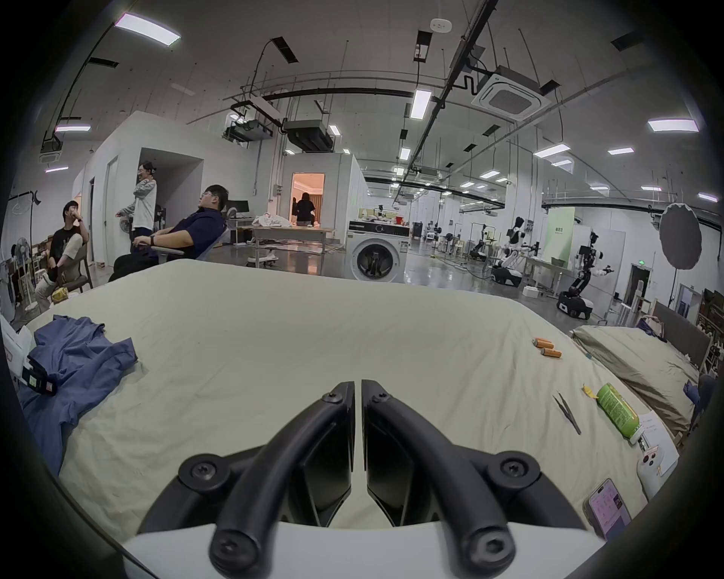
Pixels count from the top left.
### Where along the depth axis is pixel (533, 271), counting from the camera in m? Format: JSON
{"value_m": 5.06}

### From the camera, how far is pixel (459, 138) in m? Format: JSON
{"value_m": 6.82}

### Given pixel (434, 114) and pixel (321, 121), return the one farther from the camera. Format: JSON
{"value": "pixel (321, 121)"}

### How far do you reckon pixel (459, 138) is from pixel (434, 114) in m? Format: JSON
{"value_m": 4.59}

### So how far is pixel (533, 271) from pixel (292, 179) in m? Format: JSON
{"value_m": 8.25}

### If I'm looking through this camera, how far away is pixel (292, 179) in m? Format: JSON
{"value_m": 6.40}

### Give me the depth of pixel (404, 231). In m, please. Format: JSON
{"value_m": 1.97}

